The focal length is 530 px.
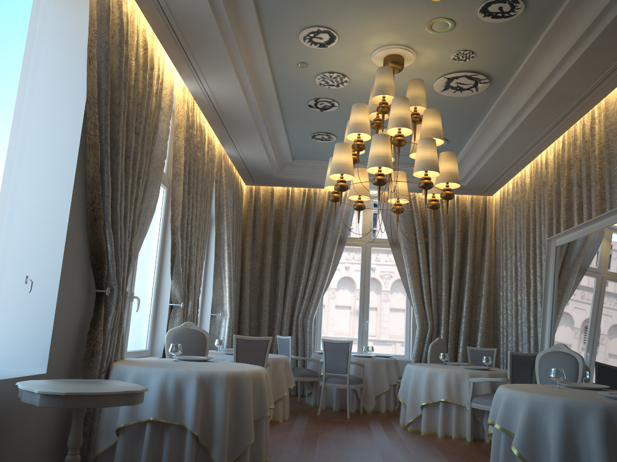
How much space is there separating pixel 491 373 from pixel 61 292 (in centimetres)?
514

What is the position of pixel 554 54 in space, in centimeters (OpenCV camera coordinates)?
(260, -187, 564)

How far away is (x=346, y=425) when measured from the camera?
714 cm

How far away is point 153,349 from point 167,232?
153 cm

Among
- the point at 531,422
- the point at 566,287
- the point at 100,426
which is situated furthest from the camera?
the point at 566,287

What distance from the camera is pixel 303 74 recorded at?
661cm

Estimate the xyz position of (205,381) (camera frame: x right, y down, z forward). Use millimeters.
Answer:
(-843, 1232, 4361)

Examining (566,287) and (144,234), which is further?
(566,287)

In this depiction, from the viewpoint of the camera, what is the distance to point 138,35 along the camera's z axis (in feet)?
17.1

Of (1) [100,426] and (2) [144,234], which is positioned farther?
(2) [144,234]

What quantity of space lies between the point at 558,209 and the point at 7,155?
6874 millimetres

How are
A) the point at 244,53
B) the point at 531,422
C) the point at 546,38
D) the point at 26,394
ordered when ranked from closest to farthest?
the point at 26,394
the point at 531,422
the point at 546,38
the point at 244,53

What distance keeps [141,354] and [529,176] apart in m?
6.76

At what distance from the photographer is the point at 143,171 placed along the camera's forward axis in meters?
5.33

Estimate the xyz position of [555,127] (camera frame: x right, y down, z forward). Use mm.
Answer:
(3280, -1382, 7103)

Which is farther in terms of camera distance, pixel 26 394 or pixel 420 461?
pixel 420 461

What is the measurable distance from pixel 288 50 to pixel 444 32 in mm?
1713

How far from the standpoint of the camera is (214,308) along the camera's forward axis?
30.7ft

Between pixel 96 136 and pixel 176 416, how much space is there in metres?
2.38

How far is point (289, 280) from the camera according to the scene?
10427mm

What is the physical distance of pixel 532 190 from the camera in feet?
28.5

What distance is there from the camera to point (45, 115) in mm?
4468

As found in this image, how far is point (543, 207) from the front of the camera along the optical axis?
820 centimetres
